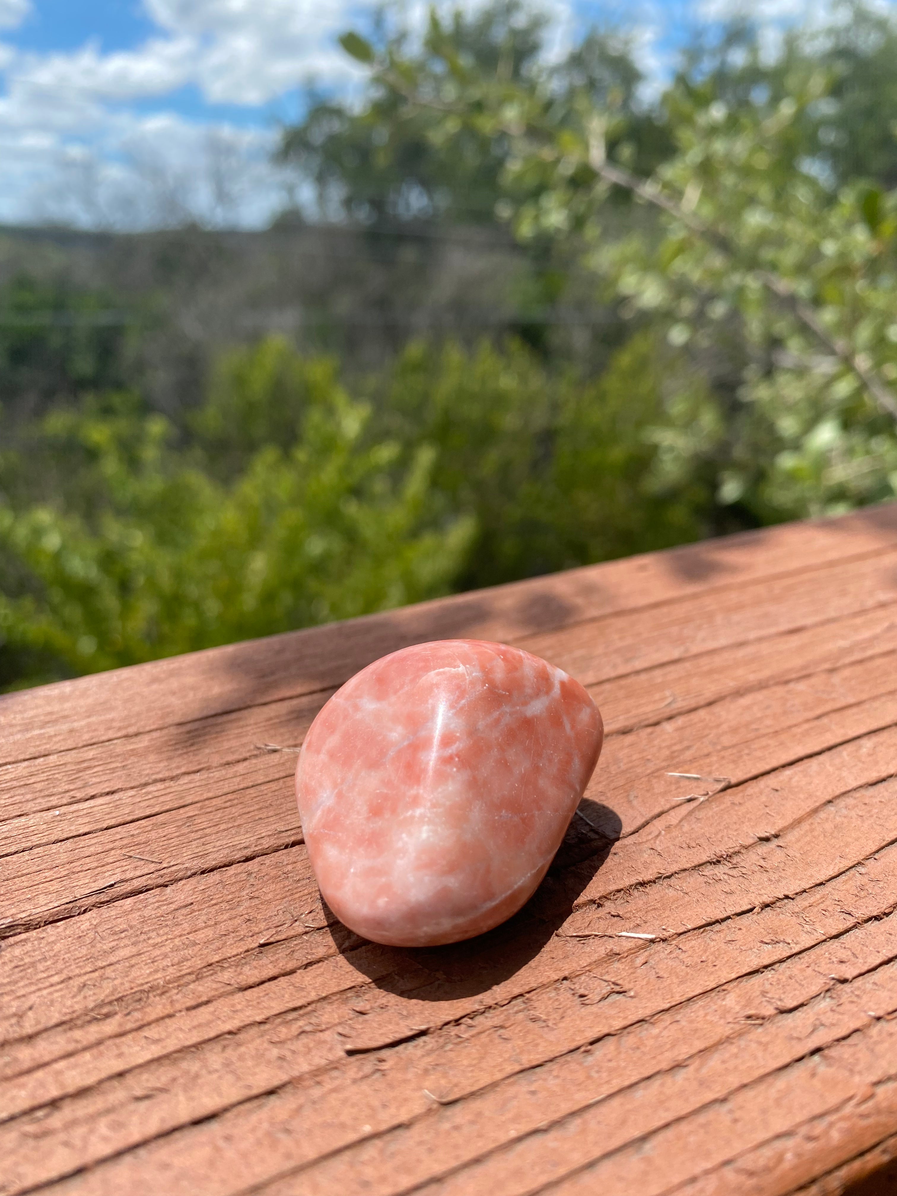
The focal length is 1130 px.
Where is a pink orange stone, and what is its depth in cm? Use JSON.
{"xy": [444, 788], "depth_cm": 12.1}
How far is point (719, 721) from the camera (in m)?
0.154
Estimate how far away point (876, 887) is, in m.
0.123
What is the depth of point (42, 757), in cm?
14.6
